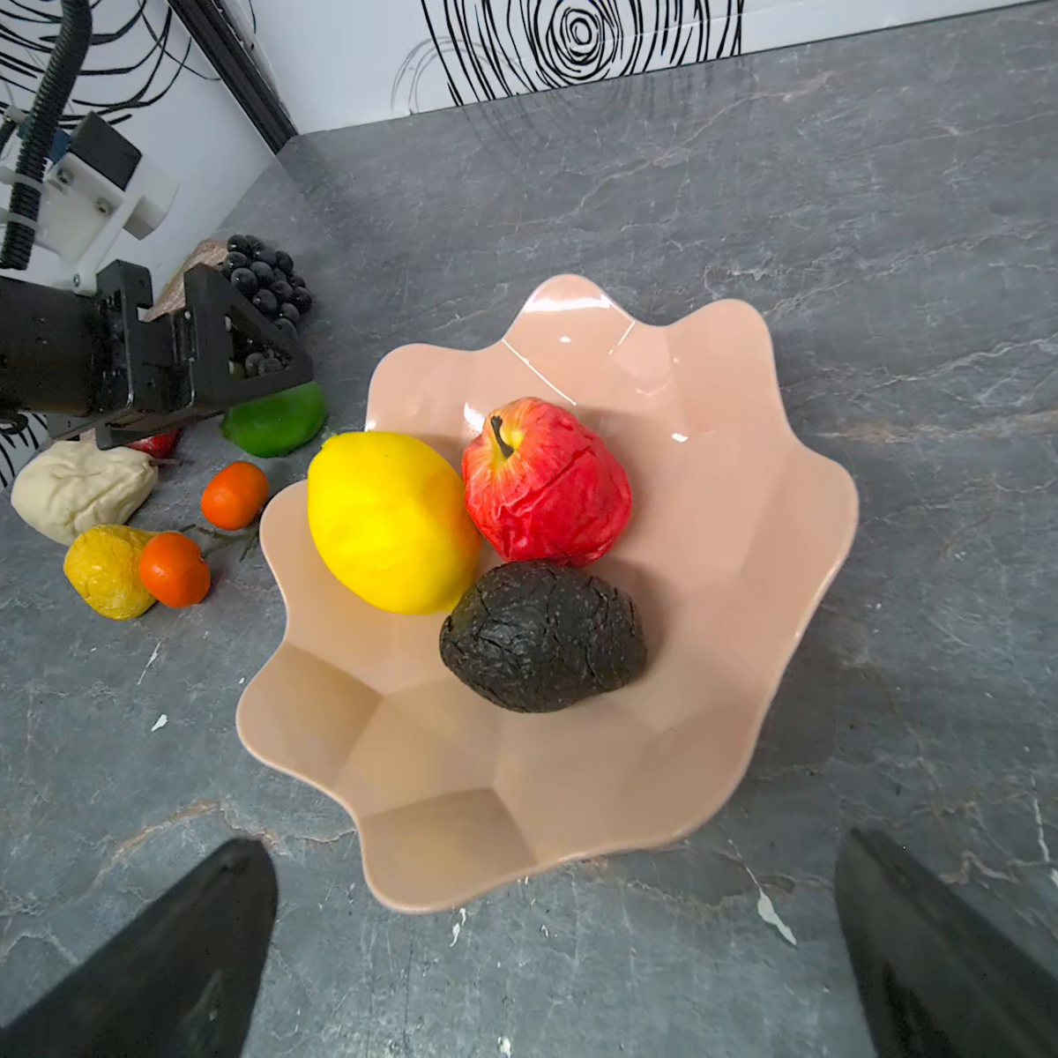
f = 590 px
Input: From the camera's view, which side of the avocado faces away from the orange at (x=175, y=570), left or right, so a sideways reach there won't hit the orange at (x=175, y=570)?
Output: right
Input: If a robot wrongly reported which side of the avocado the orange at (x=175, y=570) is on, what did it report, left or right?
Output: right
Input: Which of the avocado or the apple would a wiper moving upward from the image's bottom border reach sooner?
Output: the avocado
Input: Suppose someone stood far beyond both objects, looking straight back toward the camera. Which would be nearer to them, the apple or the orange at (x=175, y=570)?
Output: the orange
